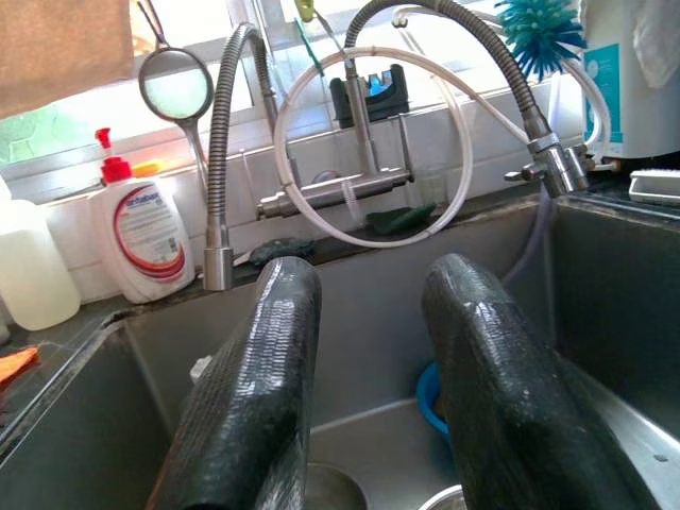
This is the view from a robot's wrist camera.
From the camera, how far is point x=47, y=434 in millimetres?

300mm

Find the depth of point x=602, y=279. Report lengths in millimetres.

438mm

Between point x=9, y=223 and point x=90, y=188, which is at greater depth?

Point x=90, y=188

